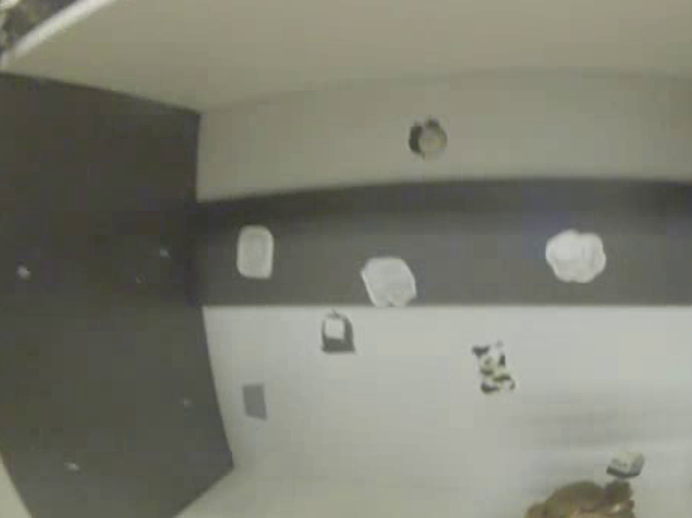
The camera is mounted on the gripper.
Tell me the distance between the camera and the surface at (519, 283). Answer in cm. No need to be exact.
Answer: 38
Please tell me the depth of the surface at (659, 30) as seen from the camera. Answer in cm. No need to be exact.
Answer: 24
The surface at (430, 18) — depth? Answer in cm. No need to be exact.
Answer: 28
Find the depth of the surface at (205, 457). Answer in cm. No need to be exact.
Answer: 47
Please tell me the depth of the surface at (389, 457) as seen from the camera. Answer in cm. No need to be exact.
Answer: 43
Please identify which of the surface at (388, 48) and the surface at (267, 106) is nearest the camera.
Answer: surface at (388, 48)
